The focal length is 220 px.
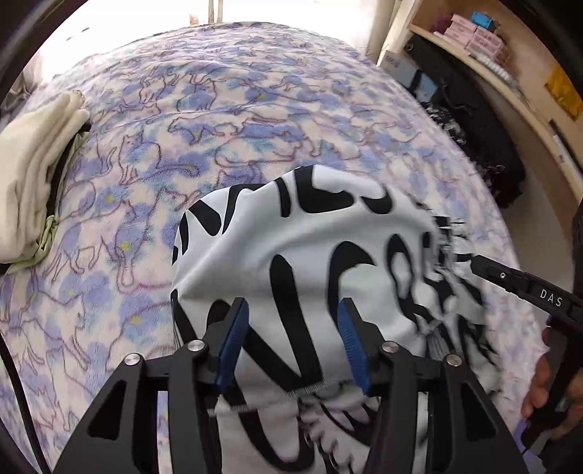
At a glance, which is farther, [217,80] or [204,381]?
[217,80]

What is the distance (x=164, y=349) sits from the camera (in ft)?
0.565

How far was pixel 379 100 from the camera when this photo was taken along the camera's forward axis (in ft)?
1.284

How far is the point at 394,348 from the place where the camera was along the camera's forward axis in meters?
0.072

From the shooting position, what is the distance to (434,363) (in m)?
0.066

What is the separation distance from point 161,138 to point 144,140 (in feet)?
0.093

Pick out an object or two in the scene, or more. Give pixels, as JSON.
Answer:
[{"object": "shirt", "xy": [328, 233]}]

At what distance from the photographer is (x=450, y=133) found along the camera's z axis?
60.2cm

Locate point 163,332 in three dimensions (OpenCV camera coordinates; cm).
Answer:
(-11.9, 8.0, 17.7)

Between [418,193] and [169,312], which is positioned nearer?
[169,312]

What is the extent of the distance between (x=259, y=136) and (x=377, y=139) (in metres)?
0.207

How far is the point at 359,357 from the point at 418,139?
0.446m

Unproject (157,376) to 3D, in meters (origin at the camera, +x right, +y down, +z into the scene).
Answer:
(-0.048, 0.047, 0.061)

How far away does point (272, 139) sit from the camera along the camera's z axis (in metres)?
0.293

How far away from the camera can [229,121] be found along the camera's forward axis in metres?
0.297

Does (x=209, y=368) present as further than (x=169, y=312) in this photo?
No

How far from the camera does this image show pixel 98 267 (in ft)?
0.579

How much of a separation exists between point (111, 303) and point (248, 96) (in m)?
0.375
